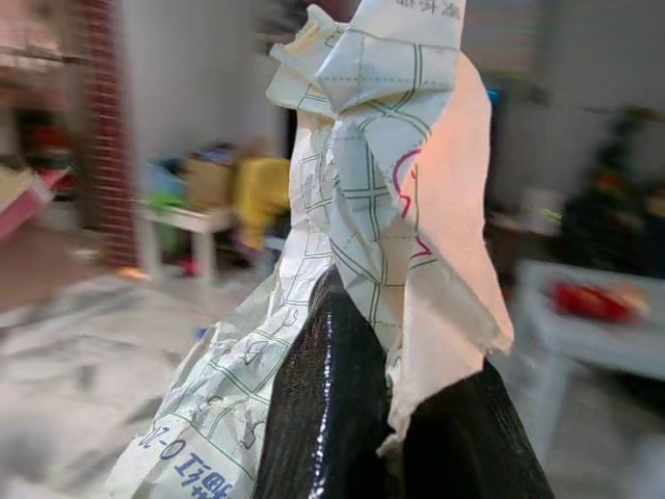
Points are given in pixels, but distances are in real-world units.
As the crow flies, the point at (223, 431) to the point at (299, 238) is 0.064 m.
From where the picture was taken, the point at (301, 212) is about 0.135 m away.
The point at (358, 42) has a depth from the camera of 0.069 m.
